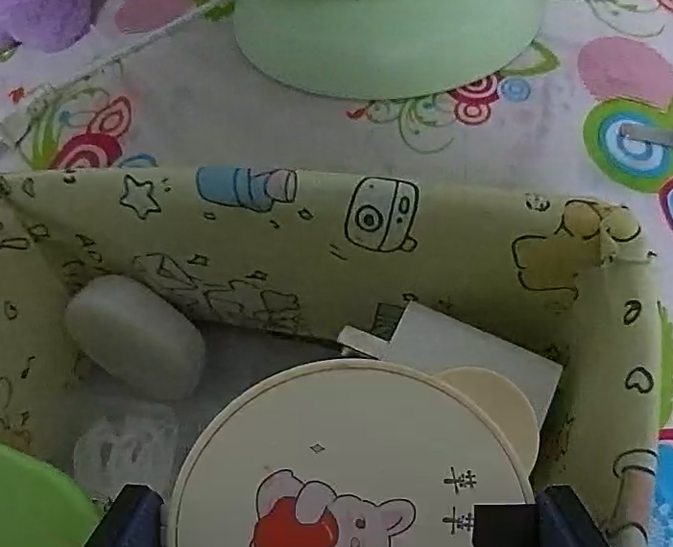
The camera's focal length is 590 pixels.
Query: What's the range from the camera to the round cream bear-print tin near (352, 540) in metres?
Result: About 0.104 meters
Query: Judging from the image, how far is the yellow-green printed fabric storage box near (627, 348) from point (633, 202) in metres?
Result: About 0.148 meters
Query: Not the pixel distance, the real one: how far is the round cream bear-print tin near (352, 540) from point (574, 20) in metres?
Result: About 0.303 meters
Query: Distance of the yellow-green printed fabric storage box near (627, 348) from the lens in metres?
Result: About 0.117 meters
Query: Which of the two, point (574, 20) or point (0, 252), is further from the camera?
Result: Point (574, 20)
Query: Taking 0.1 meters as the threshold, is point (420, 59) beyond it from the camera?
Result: Yes
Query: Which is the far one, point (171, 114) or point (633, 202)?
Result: Point (171, 114)
